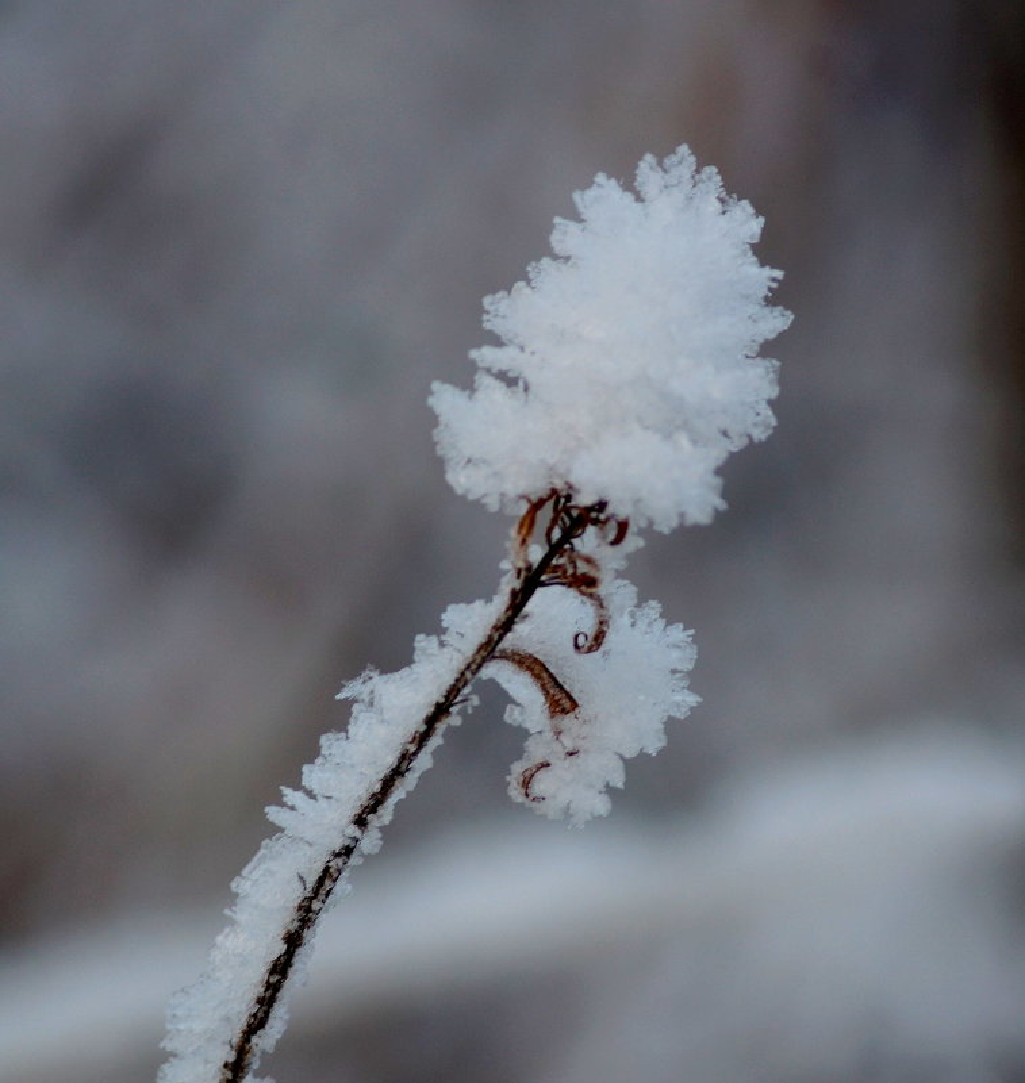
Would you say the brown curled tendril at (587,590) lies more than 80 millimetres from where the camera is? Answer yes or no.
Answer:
Yes
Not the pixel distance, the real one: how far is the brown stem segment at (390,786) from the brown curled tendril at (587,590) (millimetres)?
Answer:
20
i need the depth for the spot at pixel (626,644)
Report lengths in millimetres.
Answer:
122
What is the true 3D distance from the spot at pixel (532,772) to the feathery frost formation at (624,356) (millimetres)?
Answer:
36
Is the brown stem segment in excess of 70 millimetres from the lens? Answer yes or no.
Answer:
Yes
